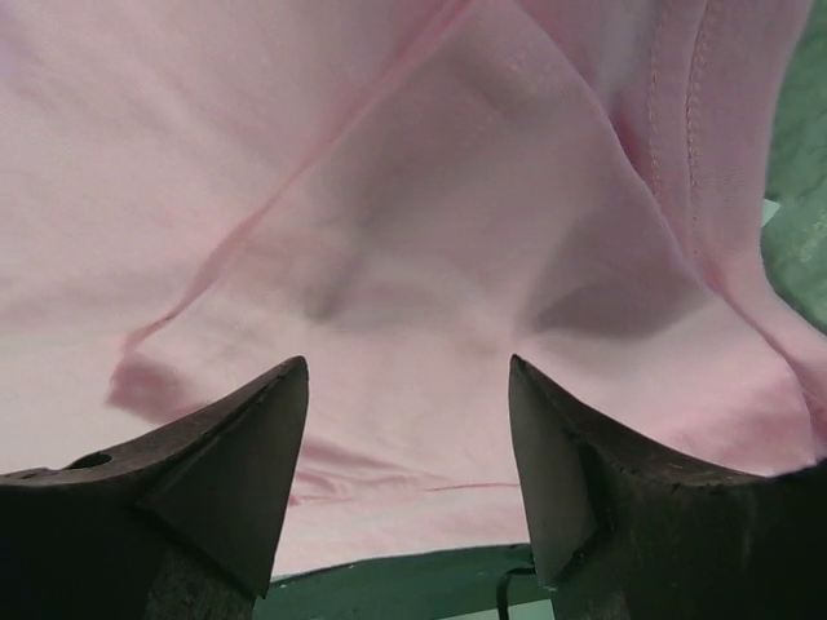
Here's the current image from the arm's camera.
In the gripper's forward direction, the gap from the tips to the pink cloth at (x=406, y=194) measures 2.4 cm.
